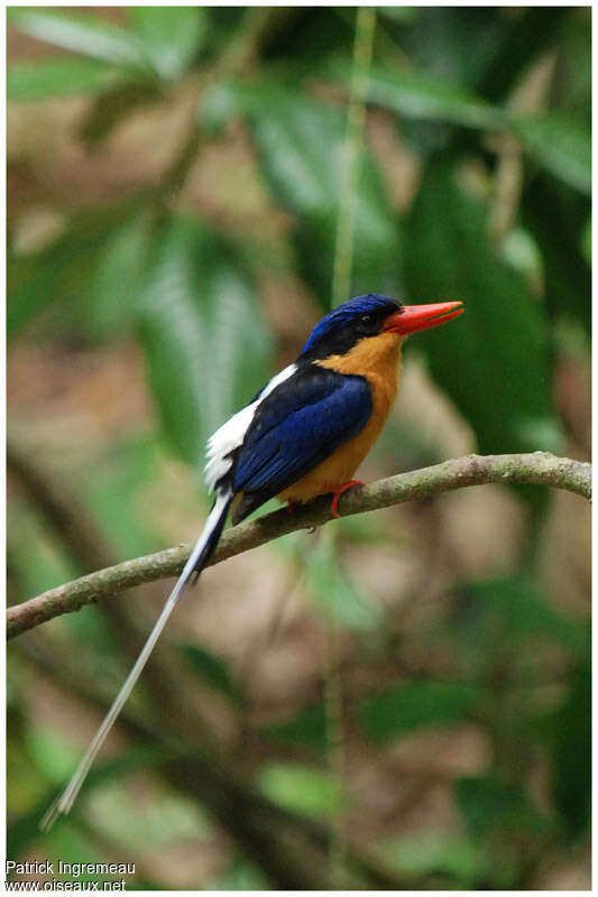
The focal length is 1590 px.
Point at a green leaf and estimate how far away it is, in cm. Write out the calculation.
Position in the image: (486, 326)
Endpoints: (428, 167), (526, 450)
Apparent size = √((526 - 428)² + (450 - 167)²) = 299 px
True size ≈ 16.3 cm
Depth = focal length · true size / apparent size = 1590 · 16.3 / 299 = 86.7 cm
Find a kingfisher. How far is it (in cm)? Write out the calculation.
Position in the image: (293, 441)
Endpoints: (42, 826), (396, 302)
Apparent size = √((396 - 42)² + (826 - 302)²) = 632 px
True size ≈ 30.0 cm
Depth = focal length · true size / apparent size = 1590 · 30.0 / 632 = 75.5 cm
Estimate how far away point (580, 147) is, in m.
0.929
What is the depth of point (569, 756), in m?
1.033
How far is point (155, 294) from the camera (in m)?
0.950
